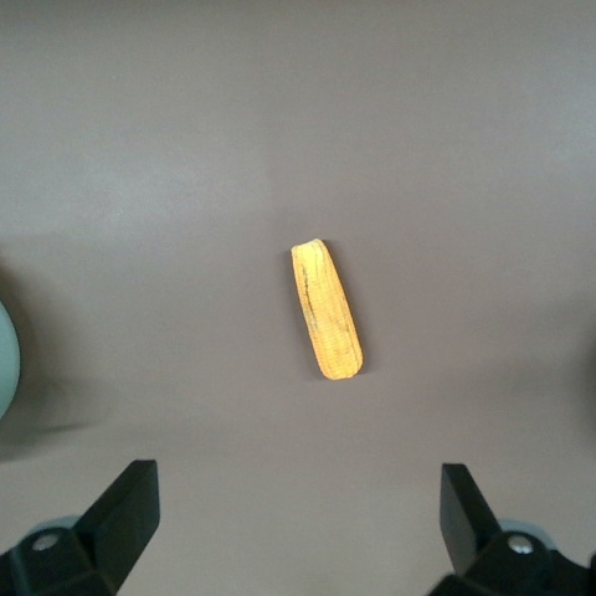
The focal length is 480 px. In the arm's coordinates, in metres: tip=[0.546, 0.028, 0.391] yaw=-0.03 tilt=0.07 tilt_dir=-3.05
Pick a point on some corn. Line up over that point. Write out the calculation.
Corn: pixel (327, 309)
Where the gripper would land: (344, 314)
Gap right in the picture ≈ -0.018 m
Gap up in the picture ≈ 0.005 m
Picture right, in the arm's axes = (cos(yaw), sin(yaw)) = (cos(-0.03), sin(-0.03)) = (1.000, -0.030)
Picture up, in the arm's axes = (-sin(yaw), cos(yaw)) = (0.030, 1.000)
Move = gap right × picture right + gap up × picture up = -0.018 × (1.000, -0.030) + 0.005 × (0.030, 1.000) = (-0.018, 0.006) m
Goal = tip + move = (0.546, 0.028) + (-0.018, 0.006) = (0.528, 0.034) m
Length of the move = √((-0.018)² + 0.006²) = 0.019 m
Lined up before the move (within 0.02 m)? 0.019 < 0.02, so yes
